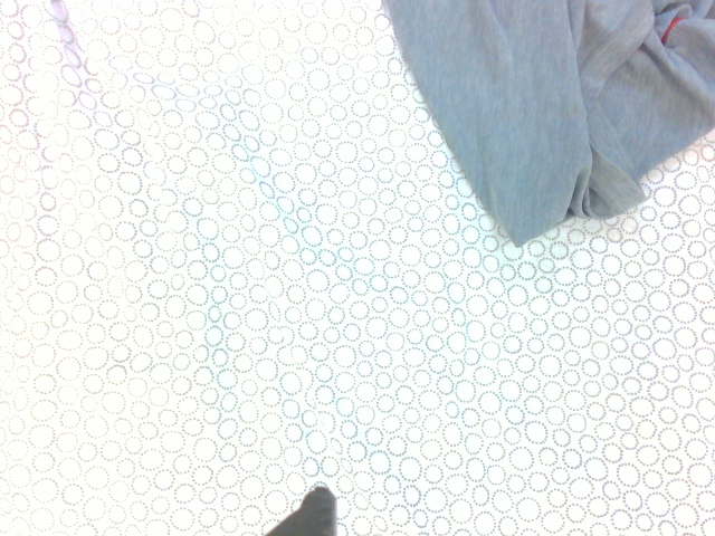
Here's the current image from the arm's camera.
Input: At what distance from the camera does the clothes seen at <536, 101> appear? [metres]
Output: 0.443
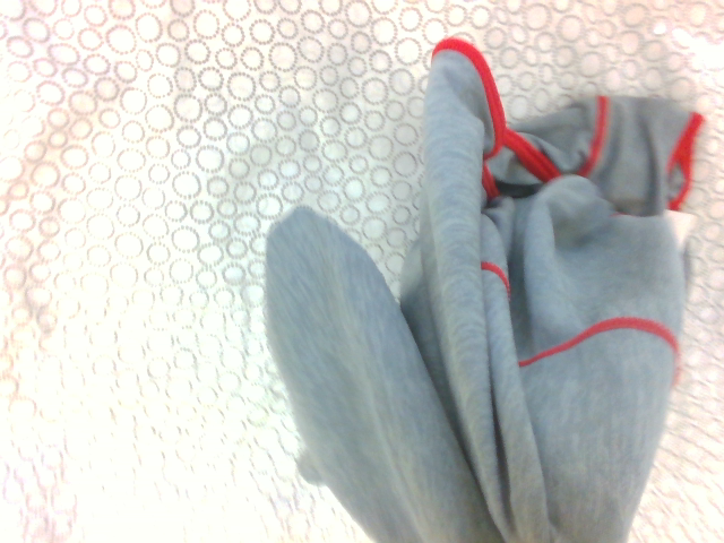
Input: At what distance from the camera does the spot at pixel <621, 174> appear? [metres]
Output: 0.349
